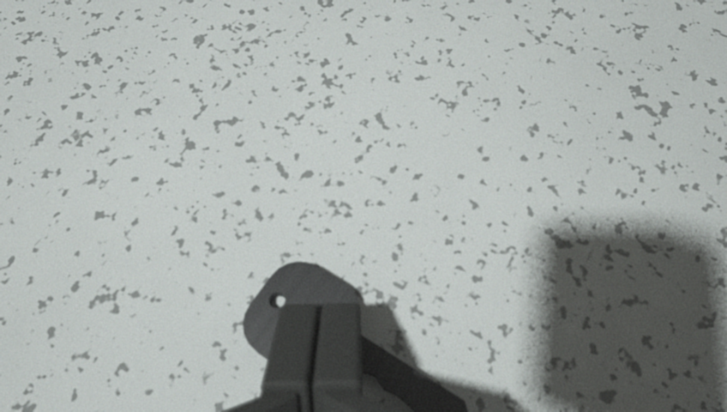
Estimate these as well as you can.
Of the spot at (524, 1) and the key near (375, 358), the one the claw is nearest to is the key near (375, 358).
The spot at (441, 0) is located 12.4 centimetres from the end effector's fingertips.
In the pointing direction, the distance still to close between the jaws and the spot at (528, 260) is 2.4 centimetres.
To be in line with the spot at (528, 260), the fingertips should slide 5.2 centimetres right.
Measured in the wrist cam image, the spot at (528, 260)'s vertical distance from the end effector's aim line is 0.9 centimetres up.
